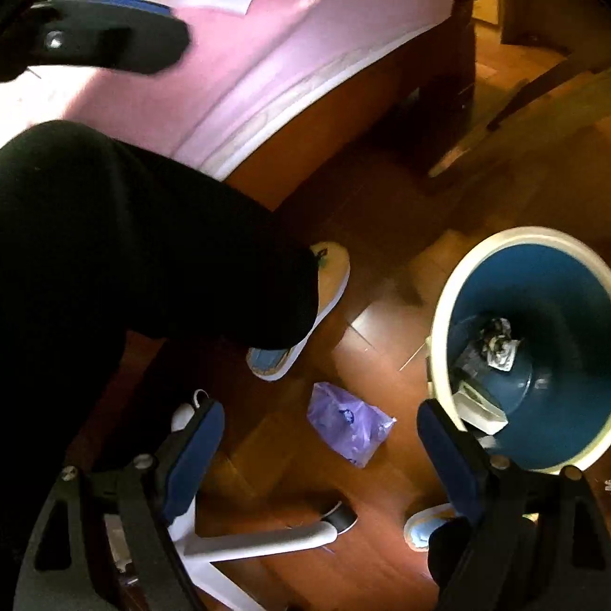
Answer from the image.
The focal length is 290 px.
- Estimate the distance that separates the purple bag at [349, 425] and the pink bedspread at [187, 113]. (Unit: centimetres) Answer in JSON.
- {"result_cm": 47.2}
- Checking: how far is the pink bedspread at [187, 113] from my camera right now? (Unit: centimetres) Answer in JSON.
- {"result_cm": 20.2}
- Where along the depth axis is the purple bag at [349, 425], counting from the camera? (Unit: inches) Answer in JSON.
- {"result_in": 17.5}
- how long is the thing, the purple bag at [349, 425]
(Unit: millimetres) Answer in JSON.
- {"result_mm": 134}
